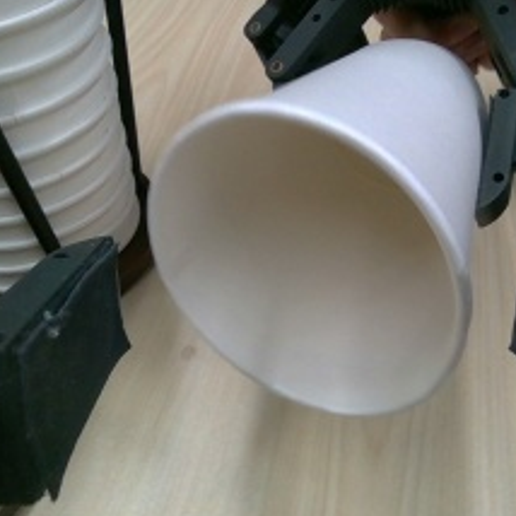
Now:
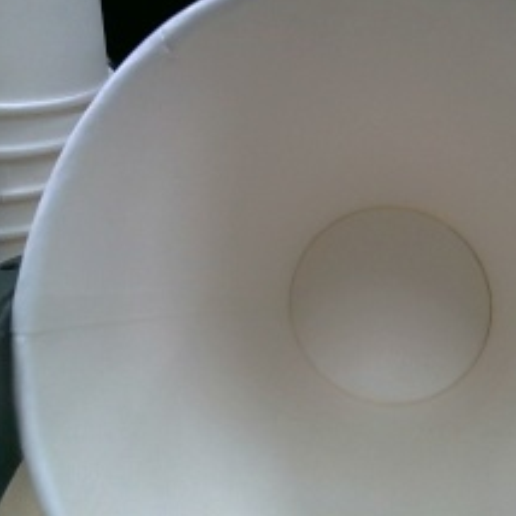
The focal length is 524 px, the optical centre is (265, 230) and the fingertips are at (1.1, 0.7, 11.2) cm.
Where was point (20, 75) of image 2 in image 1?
out of view
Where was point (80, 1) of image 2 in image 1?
out of view
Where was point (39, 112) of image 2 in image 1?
[31, 24]
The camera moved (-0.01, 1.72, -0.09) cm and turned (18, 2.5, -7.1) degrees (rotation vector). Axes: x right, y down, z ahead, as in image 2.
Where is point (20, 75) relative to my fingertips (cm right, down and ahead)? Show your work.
In image 1: out of view, so can't triangulate
Depth by eye: about 15.0 cm
Right of the camera = (x - centre x) * depth / focal length = (20 - 265) * 15.0 / 524 = -7.0 cm
Down from the camera = (y - centre y) * depth / focal length = (75 - 230) * 15.0 / 524 = -4.4 cm
From the fingertips = (right, down, depth) - fingertips = (-7.0, -4.4, 15.0) - (1.1, 0.7, 11.2) = (-8.1, -5.1, 3.8) cm
Between the fingers? no
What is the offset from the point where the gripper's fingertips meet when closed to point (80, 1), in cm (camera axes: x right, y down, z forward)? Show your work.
In image 1: out of view, so can't triangulate
Depth by eye: about 16.0 cm
Right of the camera = (x - centre x) * depth / focal length = (80 - 265) * 16.0 / 524 = -5.6 cm
Down from the camera = (y - centre y) * depth / focal length = (1 - 230) * 16.0 / 524 = -7.0 cm
From the fingertips = (right, down, depth) - fingertips = (-5.6, -7.0, 16.0) - (1.1, 0.7, 11.2) = (-6.7, -7.7, 4.8) cm
Between the fingers? no
